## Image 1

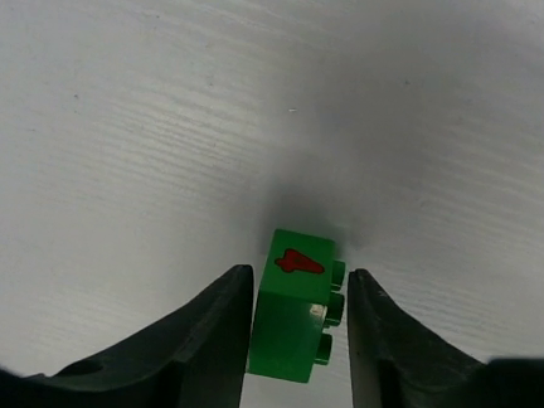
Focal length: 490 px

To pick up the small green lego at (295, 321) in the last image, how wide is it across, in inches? 1.0 inches
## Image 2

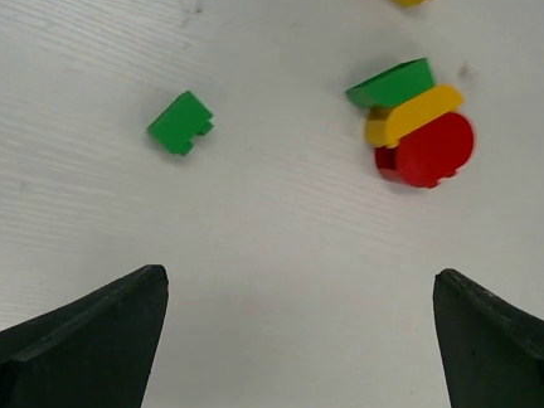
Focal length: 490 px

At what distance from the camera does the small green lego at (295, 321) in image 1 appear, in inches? 5.2 inches
